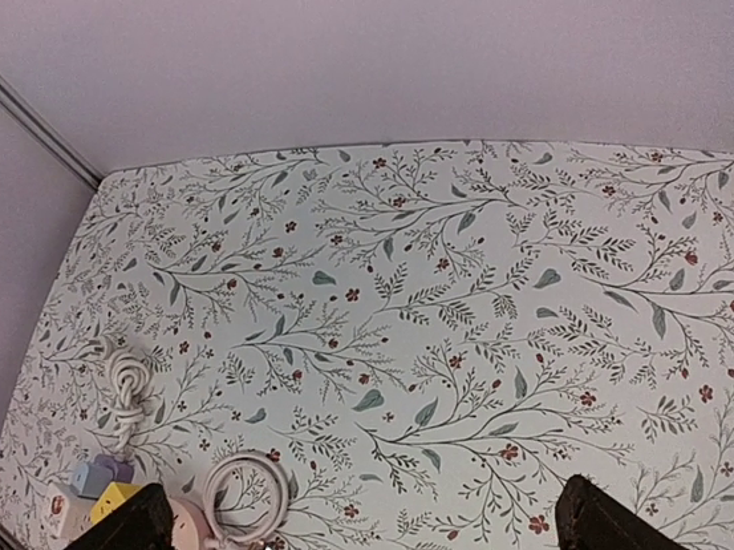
[request] what is distance between pixel (288, 359) and pixel (513, 381)
I need it in millimeters. Just the number.
[reply] 246
[request] Tell me the distance between the camera and pixel (288, 359). I need it in millimeters. Just the number.
[reply] 503
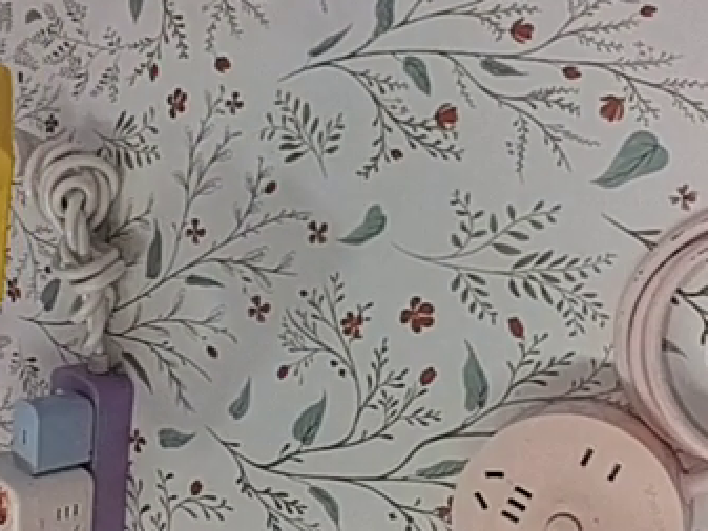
[request] what is distance between pixel (72, 246) and pixel (129, 490)
I need it in millimeters. Just the number.
[reply] 161
[request] Tell me the distance between the camera and pixel (93, 187). I need it in millimeters. Just the number.
[reply] 422
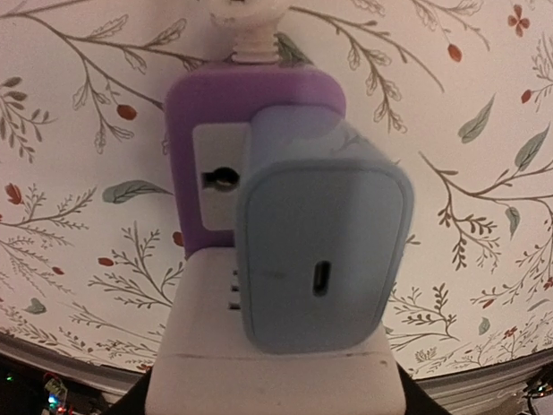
[request] what is distance between pixel (461, 227) and pixel (158, 195)
I need it in millimeters. Just the number.
[reply] 148
[request] Tell me the distance between the camera and pixel (465, 47). I need it in millimeters. Just the number.
[reply] 95
